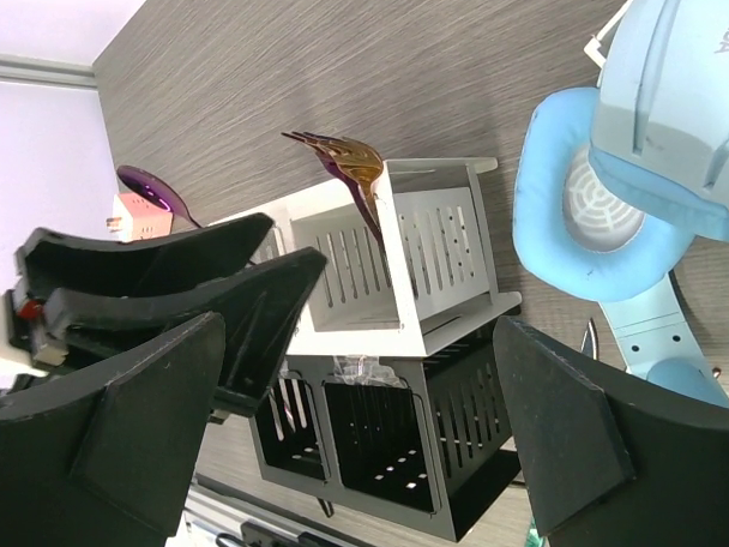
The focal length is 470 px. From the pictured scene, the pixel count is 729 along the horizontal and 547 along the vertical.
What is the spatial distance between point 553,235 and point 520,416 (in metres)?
0.157

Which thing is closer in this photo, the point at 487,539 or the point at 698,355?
the point at 698,355

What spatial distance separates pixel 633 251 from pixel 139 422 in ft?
0.818

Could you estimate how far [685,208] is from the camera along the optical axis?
15.1 centimetres

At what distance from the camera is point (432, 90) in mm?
364

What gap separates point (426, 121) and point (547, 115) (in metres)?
0.143

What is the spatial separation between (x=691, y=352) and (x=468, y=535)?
0.265 meters

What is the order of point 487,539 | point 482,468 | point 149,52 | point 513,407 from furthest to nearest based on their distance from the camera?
1. point 149,52
2. point 487,539
3. point 482,468
4. point 513,407

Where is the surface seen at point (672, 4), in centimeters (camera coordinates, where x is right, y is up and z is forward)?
(10.4, 9.1, 15.6)

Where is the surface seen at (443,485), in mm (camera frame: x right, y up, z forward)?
(43, -117, 259)

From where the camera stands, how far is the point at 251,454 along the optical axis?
2.130ft

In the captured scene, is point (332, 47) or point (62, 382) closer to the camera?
point (62, 382)

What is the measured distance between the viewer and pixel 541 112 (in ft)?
0.806

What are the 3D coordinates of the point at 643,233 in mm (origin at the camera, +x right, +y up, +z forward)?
(149, 22, 249)

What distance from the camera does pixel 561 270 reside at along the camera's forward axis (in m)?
0.260

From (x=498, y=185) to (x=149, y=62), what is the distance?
1.795 ft

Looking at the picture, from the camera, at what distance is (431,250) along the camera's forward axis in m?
0.287

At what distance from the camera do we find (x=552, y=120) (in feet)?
0.790

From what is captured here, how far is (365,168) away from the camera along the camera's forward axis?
23.2 centimetres

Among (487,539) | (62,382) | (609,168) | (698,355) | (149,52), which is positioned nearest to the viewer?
(62,382)

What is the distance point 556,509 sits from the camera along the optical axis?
0.102 m

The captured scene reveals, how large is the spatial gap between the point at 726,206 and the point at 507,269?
0.213m

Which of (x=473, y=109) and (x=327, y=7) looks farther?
(x=327, y=7)
